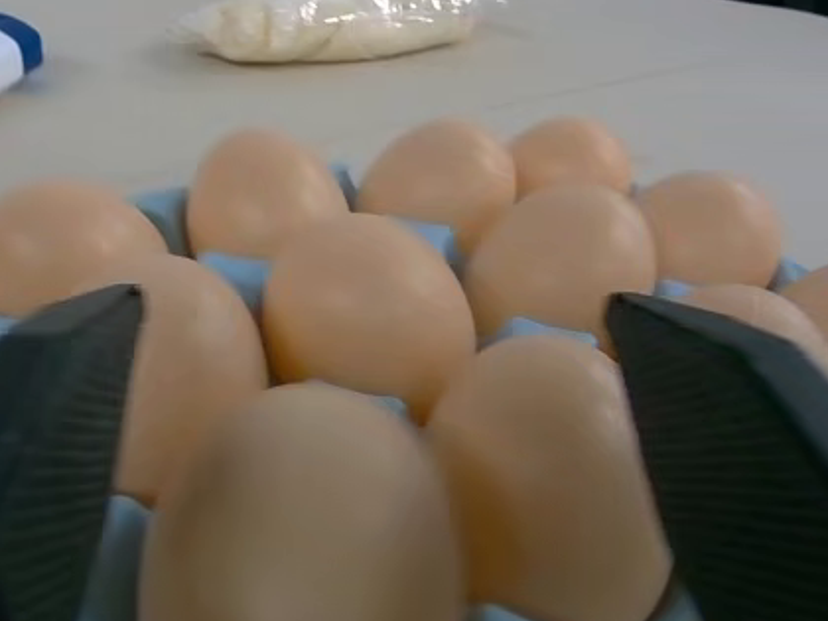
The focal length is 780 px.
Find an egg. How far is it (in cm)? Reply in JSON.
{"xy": [304, 570], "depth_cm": 8.9}
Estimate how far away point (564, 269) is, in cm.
16.7
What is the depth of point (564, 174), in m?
0.208
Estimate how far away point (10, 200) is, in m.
0.167
